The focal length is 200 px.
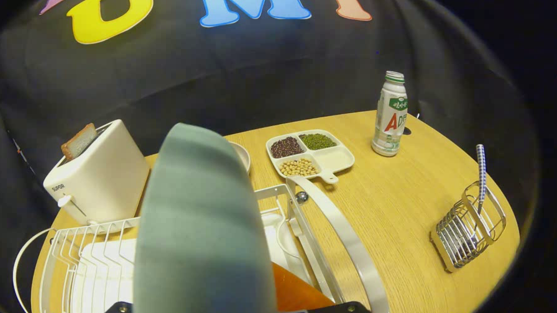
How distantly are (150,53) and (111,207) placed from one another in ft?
1.604

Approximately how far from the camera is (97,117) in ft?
1.417

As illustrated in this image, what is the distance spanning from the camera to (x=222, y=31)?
1.551ft

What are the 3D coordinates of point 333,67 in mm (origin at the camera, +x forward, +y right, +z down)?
(636, 205, -360)

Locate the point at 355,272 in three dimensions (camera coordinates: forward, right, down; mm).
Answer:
(197, 102, 154)

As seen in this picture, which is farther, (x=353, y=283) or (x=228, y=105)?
(x=228, y=105)

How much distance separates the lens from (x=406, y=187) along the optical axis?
1.027ft

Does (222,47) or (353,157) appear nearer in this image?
(353,157)

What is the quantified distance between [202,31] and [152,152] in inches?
18.38

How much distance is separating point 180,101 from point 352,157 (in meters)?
0.485

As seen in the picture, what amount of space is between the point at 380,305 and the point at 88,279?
398 mm

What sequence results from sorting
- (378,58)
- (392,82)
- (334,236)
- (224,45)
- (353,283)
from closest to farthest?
(353,283) → (334,236) → (392,82) → (224,45) → (378,58)

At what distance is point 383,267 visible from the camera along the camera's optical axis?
0.648 feet

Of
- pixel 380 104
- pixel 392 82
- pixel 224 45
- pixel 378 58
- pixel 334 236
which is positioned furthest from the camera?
pixel 378 58

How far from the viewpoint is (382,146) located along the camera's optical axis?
38.6 centimetres

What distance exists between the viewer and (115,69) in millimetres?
397

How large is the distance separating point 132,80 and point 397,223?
2.353 feet

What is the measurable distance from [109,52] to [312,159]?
25.52 inches

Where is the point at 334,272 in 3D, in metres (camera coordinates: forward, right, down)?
(0.200, 0.075, 0.154)

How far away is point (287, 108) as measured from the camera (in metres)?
0.659

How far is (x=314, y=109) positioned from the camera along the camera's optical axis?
27.21 inches

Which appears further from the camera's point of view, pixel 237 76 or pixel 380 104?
pixel 237 76

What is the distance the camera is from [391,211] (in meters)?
0.275
